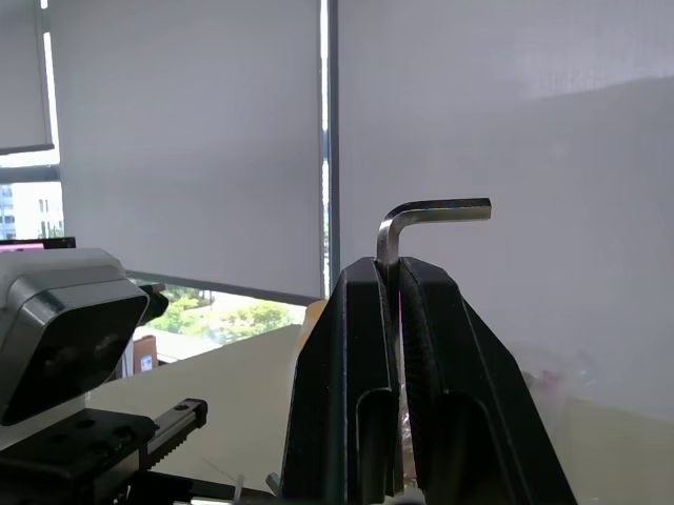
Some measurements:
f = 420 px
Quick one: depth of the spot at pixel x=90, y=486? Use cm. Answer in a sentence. The camera is separated from the spot at pixel x=90, y=486 by 11.5 cm.
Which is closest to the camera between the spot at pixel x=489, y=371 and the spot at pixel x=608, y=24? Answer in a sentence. Of the spot at pixel x=489, y=371 and the spot at pixel x=608, y=24, the camera is closer to the spot at pixel x=489, y=371.
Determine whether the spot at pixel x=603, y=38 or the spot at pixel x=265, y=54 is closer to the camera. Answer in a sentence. Between the spot at pixel x=603, y=38 and the spot at pixel x=265, y=54, the one more in the foreground is the spot at pixel x=603, y=38.
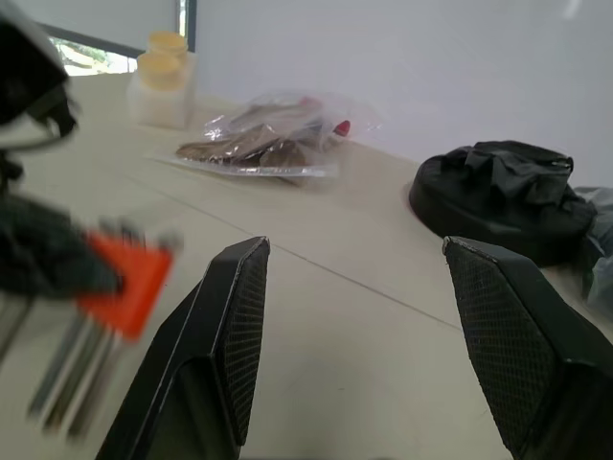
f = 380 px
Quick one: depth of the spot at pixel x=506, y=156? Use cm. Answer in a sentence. The camera is separated from the spot at pixel x=506, y=156 by 42.2 cm.
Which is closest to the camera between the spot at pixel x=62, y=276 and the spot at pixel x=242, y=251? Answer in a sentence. Of the spot at pixel x=62, y=276 and the spot at pixel x=242, y=251, the camera is closer to the spot at pixel x=242, y=251.
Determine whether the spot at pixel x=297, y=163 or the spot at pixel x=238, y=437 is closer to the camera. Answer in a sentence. Between the spot at pixel x=297, y=163 and the spot at pixel x=238, y=437, the one more in the foreground is the spot at pixel x=238, y=437.
